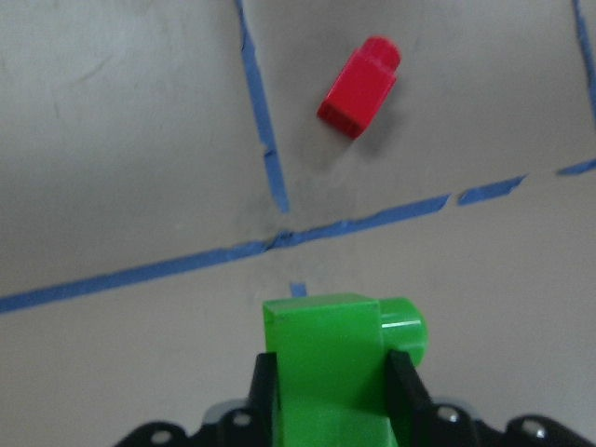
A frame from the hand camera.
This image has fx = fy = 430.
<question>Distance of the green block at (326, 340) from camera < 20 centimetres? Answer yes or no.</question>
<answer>Yes.</answer>
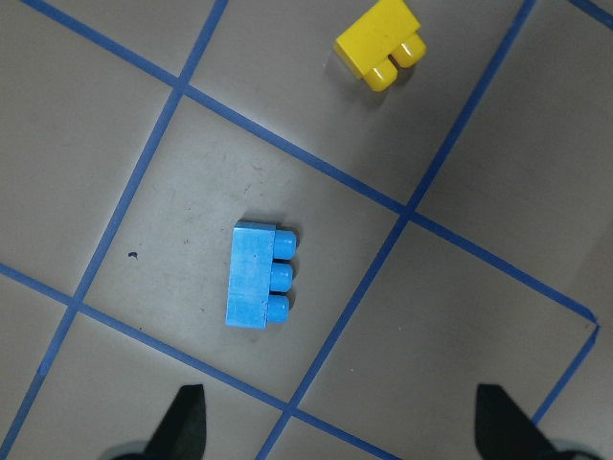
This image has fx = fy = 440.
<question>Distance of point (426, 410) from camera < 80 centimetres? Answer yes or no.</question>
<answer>Yes.</answer>
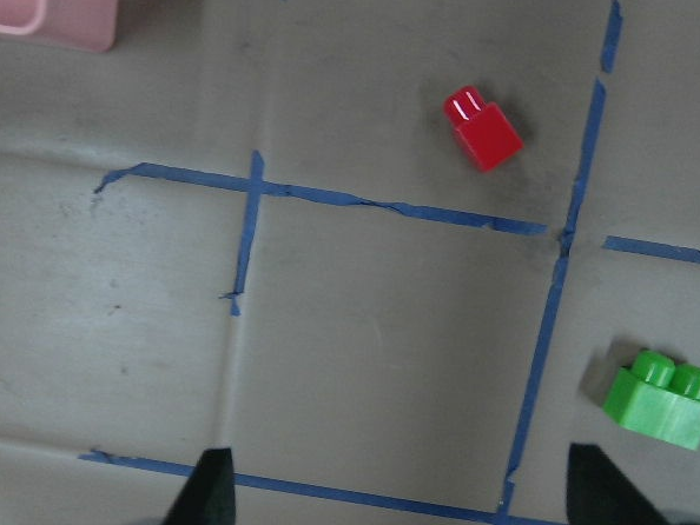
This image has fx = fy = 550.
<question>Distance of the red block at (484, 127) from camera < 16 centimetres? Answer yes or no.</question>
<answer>No.</answer>
